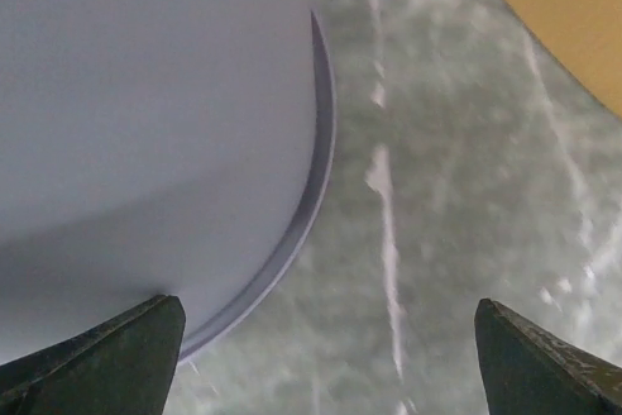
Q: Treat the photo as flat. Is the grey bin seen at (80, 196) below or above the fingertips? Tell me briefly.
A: In the photo, the grey bin seen at (80, 196) is above the fingertips.
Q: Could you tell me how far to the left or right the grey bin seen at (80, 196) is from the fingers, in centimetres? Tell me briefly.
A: 4.8 cm to the left, approximately.
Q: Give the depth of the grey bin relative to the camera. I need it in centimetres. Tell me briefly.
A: Close to 10.9 cm.
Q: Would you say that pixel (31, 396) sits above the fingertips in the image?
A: No.
